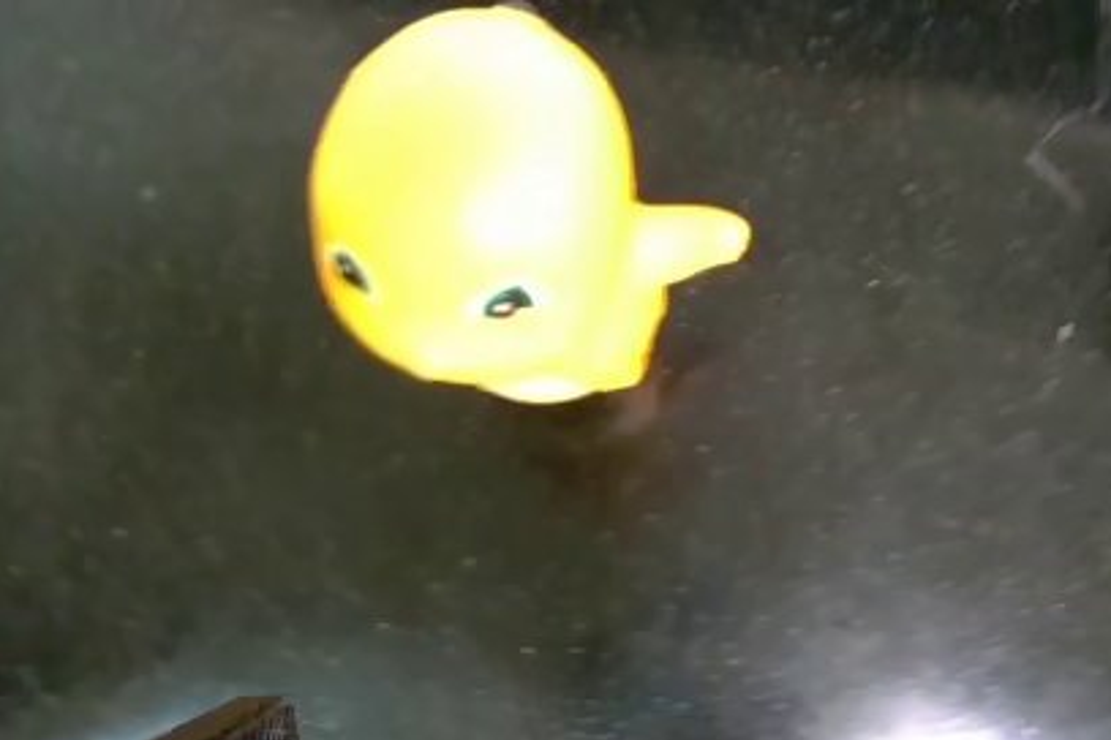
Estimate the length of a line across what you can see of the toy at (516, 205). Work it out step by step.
True size ≈ 6.5 cm
Edge pixels: (374, 348), (618, 104)
Size in the image = sqrt((618 - 374)^2 + (348 - 104)^2) = 345 px
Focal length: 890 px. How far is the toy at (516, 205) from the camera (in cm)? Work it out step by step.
Depth = focal length * true size / size in the image = 890 * 6.5 / 345 = 16.8 cm
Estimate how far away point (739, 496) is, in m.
0.278
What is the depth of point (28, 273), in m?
0.291
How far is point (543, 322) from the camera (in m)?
0.165
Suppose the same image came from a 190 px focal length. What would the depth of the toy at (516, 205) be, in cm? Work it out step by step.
Depth = focal length * true size / size in the image = 190 * 6.5 / 345 = 3.6 cm
